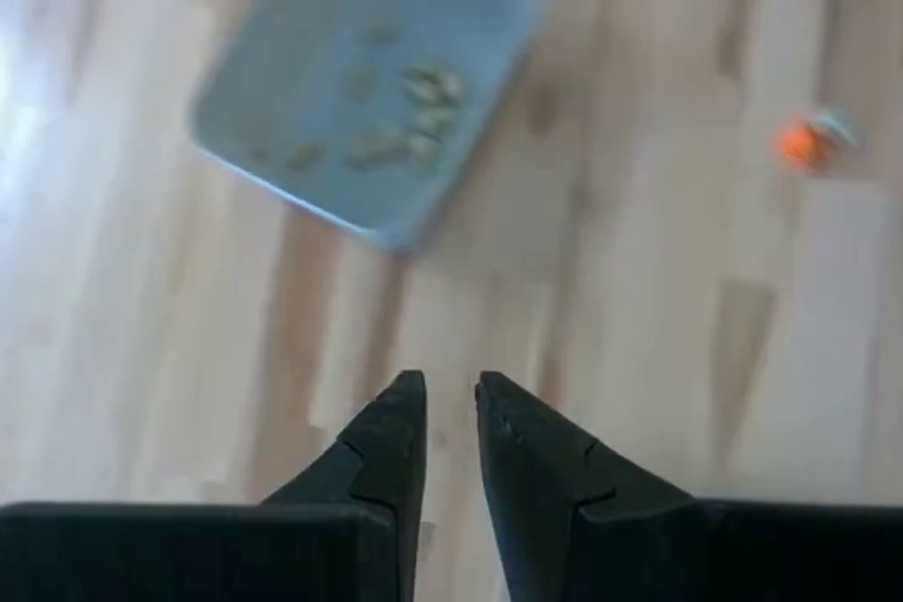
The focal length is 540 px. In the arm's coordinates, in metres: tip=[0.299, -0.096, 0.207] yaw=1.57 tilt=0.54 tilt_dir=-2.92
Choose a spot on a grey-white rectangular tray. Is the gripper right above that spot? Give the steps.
Grey-white rectangular tray: pixel (278, 106)
Going straight down, the gripper lands at: (473, 402)
Gap right in the image ≈ -0.123 m
Gap up in the image ≈ 0.192 m
Image right, in the arm's axes = (cos(yaw), sin(yaw)) = (cos(1.57), sin(1.57)) = (0.001, 1.000)
Image up, in the arm's axes = (-sin(yaw), cos(yaw)) = (-1.000, 0.001)
Move = gap right * image right + gap up * image up = -0.123 * (0.001, 1.000) + 0.192 * (-1.000, 0.001) = (-0.192, -0.123) m
New position = tip + move = (0.299, -0.096) + (-0.192, -0.123) = (0.107, -0.219) m
Distance to move = sqrt((-0.192)^2 + (-0.123)^2) = 0.228 m
Lined up (within 0.02 m)? 0.228 >= 0.02, so no
